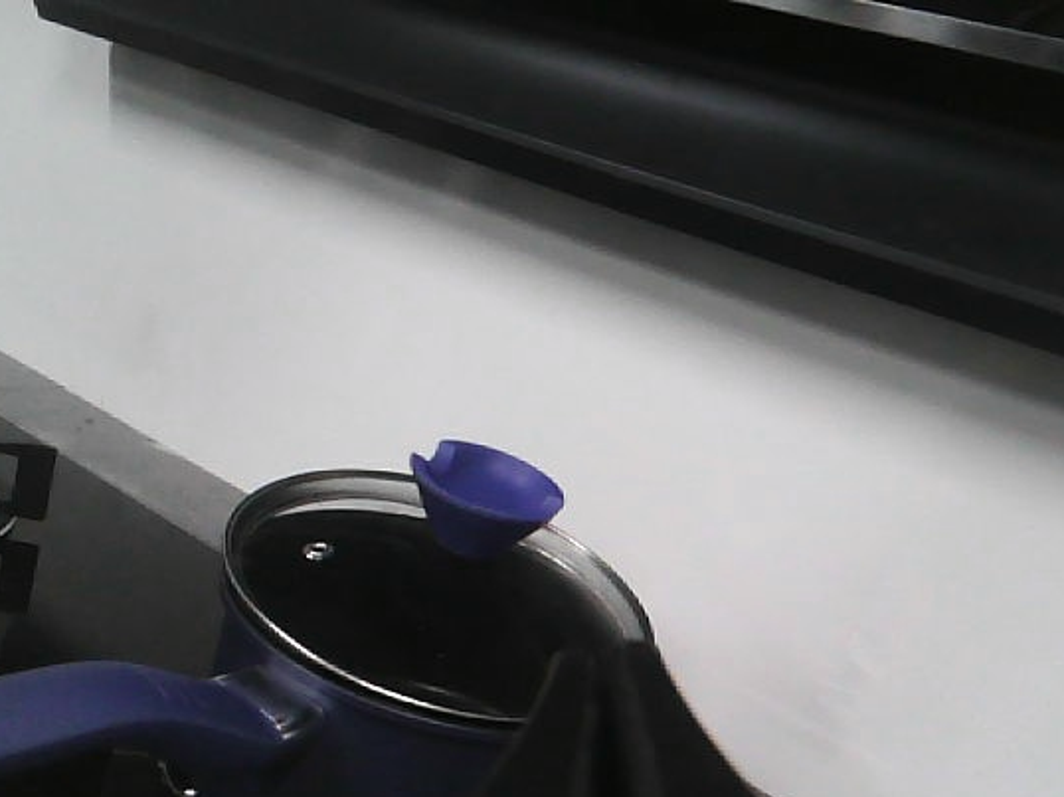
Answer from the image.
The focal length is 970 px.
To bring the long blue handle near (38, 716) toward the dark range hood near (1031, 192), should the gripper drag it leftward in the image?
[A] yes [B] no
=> [B]
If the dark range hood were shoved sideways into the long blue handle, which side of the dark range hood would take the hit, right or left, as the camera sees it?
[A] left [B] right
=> [A]
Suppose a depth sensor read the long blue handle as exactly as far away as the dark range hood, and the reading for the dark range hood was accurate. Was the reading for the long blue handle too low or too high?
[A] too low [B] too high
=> [B]
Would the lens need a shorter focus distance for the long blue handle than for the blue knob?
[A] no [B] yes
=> [B]
